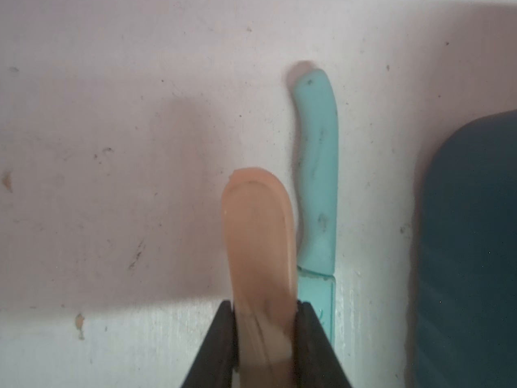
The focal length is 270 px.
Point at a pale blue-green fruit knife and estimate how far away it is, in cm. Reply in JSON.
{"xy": [313, 91], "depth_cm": 12.1}
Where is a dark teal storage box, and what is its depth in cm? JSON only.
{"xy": [499, 174], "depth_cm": 9.4}
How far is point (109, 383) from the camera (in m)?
0.119
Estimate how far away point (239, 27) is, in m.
0.122
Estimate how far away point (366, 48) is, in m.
0.131
